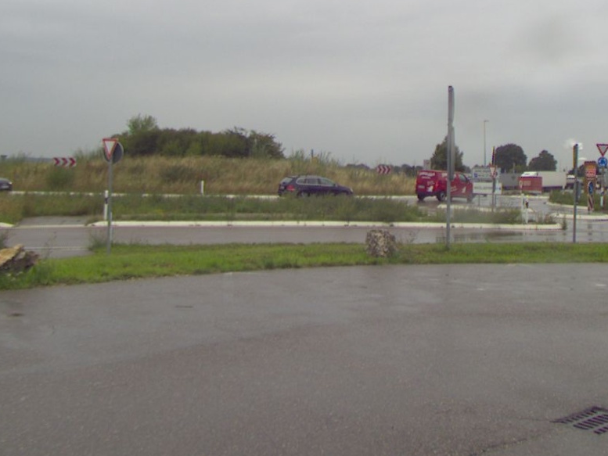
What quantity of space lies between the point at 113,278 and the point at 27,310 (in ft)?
3.52

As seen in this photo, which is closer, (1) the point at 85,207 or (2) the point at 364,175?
(1) the point at 85,207

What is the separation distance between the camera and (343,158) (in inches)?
2412

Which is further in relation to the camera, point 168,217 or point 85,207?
point 85,207

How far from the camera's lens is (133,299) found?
841 centimetres

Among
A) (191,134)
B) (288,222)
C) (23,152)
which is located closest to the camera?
(288,222)

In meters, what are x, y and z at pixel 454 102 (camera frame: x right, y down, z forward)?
(2.62, -2.12, 13.37)

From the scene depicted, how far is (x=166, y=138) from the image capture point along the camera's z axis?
6303 cm

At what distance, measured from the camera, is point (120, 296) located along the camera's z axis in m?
8.61

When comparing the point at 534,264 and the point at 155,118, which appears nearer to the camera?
the point at 534,264

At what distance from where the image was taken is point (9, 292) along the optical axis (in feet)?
29.5

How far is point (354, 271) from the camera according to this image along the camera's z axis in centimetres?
1076

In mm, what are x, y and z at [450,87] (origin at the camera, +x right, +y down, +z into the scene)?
(2539, -2349, 13310)

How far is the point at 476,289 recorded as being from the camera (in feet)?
30.9

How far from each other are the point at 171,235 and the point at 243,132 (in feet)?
135

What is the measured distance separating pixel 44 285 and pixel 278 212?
73.7 ft

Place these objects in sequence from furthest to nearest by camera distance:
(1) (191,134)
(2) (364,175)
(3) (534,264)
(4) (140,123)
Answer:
(4) (140,123), (1) (191,134), (2) (364,175), (3) (534,264)

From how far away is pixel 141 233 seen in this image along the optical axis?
26957 mm

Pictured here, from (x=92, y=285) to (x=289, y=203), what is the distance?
25.8 meters

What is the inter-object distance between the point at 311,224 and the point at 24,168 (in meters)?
27.1

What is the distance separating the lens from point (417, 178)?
50.0m

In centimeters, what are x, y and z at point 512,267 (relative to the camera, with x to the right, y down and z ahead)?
(305, 56, 1140)

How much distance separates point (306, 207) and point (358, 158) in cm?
2987
